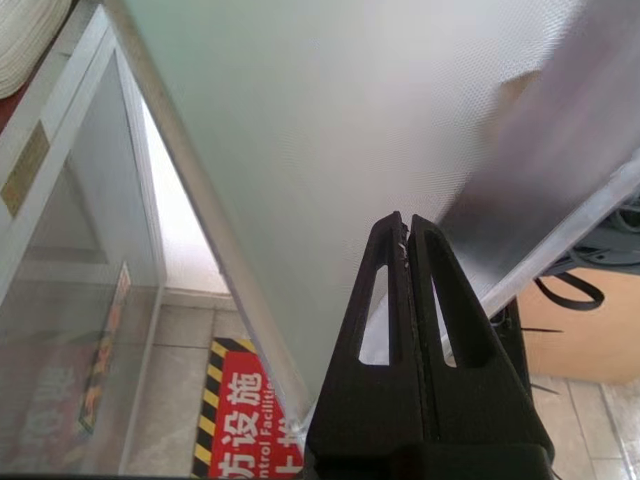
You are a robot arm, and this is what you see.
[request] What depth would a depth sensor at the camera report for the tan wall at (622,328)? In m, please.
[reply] 1.31
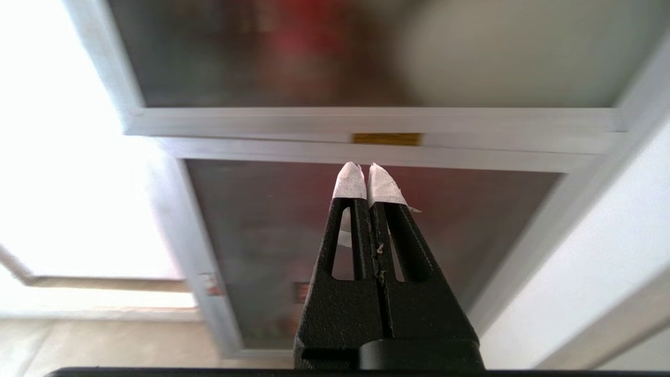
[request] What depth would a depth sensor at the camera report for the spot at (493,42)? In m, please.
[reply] 0.37
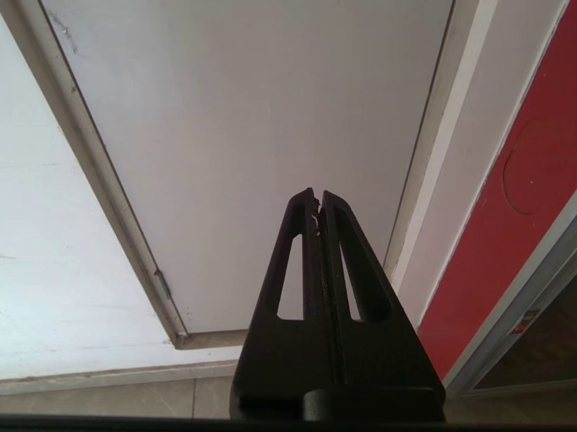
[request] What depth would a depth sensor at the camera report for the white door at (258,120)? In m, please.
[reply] 0.61
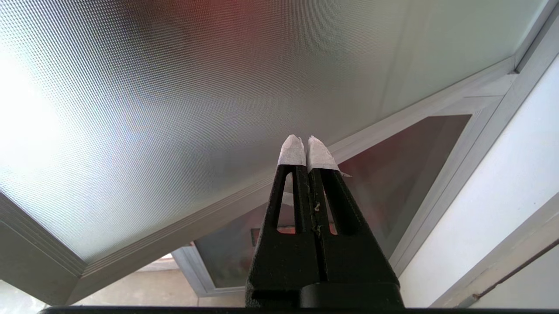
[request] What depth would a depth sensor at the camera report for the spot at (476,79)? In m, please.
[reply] 0.44
